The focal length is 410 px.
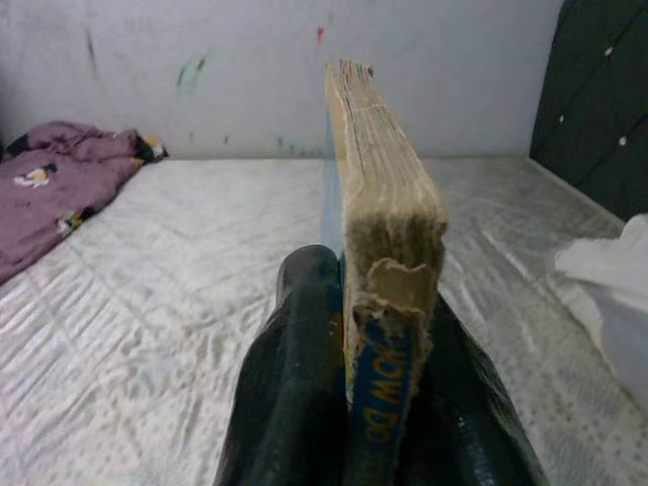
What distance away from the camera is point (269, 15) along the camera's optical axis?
1229 millimetres

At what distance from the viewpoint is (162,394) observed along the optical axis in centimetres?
53.0

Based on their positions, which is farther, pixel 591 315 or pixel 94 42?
pixel 94 42

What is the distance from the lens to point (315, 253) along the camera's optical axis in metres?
0.100

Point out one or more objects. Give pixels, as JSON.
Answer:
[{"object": "upright book", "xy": [381, 192]}]

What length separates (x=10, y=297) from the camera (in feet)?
2.385

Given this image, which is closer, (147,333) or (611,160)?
(147,333)

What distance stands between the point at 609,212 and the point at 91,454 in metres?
1.124

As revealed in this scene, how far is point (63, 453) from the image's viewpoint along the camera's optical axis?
0.461 metres

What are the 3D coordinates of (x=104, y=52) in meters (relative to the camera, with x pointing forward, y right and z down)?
(1.289, -0.702, -0.602)

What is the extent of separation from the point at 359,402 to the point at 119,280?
0.809 metres

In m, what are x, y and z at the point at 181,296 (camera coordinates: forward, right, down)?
(0.721, -0.256, 0.094)

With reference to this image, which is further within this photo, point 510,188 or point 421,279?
point 510,188

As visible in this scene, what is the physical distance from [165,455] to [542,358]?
507 millimetres

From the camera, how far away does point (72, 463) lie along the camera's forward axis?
450 millimetres

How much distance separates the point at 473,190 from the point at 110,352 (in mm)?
940

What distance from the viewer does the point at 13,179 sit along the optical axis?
1.141 m

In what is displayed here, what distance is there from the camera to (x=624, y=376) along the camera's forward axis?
511mm
